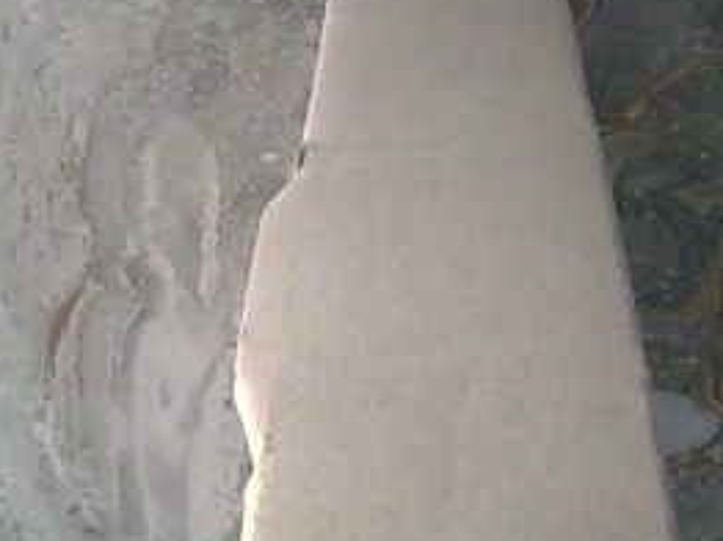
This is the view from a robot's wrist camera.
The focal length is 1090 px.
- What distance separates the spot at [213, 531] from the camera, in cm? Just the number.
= 24.1
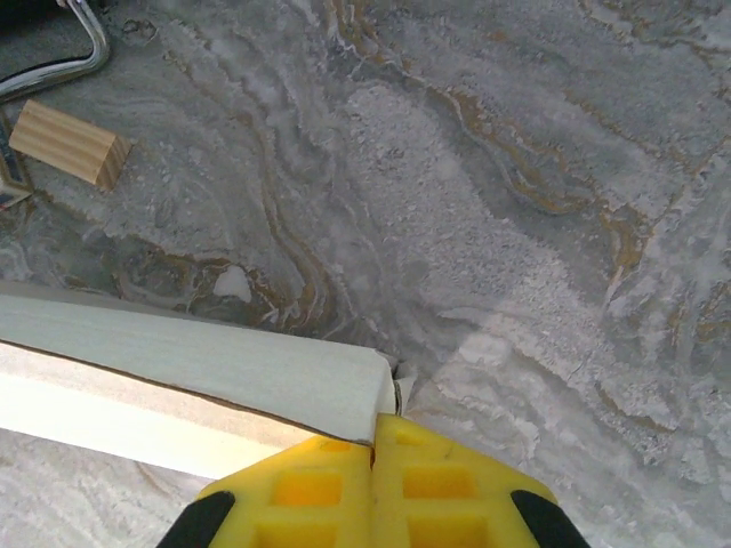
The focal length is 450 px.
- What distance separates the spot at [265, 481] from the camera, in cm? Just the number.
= 6.8
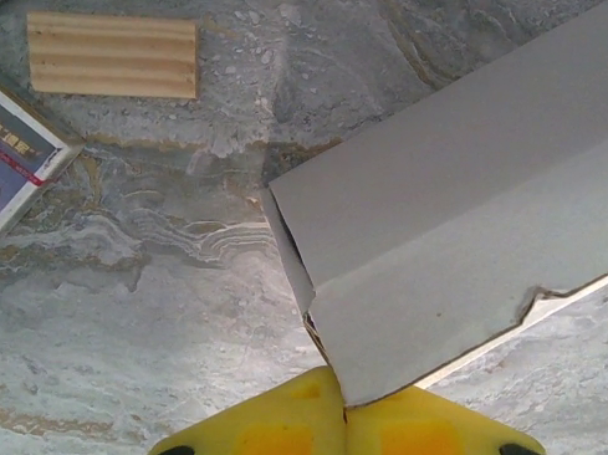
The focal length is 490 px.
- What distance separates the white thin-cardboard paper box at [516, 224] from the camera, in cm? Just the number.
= 9.2
